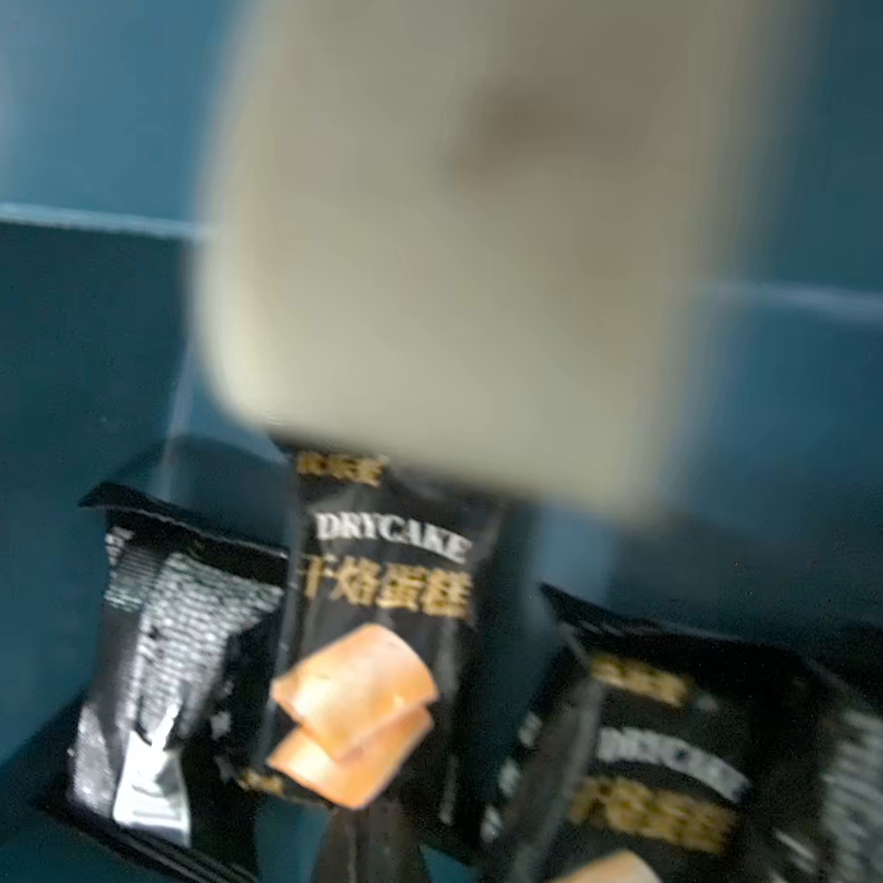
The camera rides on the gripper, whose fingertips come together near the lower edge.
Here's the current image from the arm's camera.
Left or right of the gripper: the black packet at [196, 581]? left
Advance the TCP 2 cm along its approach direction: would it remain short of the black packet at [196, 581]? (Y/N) Y
